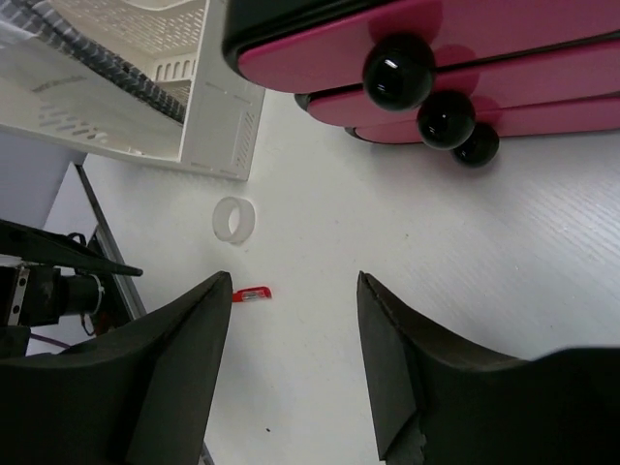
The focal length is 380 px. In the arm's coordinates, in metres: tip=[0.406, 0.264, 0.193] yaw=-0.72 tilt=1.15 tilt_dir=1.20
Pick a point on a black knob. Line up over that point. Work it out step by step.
Black knob: pixel (399, 75)
Spot straight below the gripper: (444, 287)
Offset right in the image ≈ 0.039 m, after correcting for the viewing angle (in raw pixels, the point is left of the landing spot)
Offset up in the image ≈ 0.080 m
Image right, in the arm's axes = (cos(yaw), sin(yaw)) = (cos(-0.72), sin(-0.72)) = (0.752, -0.659)
Image up, in the arm's axes = (-sin(yaw), cos(yaw)) = (0.659, 0.752)
Move = offset right · image right + offset up · image up = 0.039 · (0.752, -0.659) + 0.080 · (0.659, 0.752) = (0.082, 0.034) m
New position = tip + move = (0.406, 0.264) + (0.082, 0.034) = (0.488, 0.298) m
Length of the move = √(0.082² + 0.034²) = 0.089 m
Lined up to begin with (within 0.02 m)? 0.089 ≥ 0.02, so no
